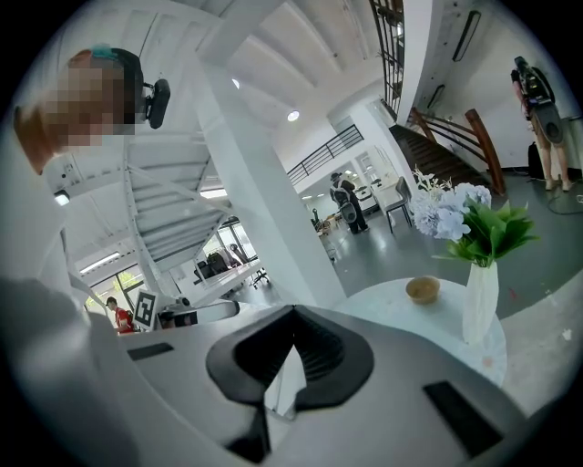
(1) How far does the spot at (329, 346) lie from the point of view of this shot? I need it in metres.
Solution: The depth is 0.064 m.
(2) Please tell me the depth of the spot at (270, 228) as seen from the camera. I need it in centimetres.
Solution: It's roughly 53.6 cm from the lens.
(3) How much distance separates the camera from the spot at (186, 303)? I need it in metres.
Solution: It's 0.208 m away.
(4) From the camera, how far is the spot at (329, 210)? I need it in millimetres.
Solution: 5137 mm.
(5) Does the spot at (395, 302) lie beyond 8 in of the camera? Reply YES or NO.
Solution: YES
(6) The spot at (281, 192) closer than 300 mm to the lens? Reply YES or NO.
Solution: NO
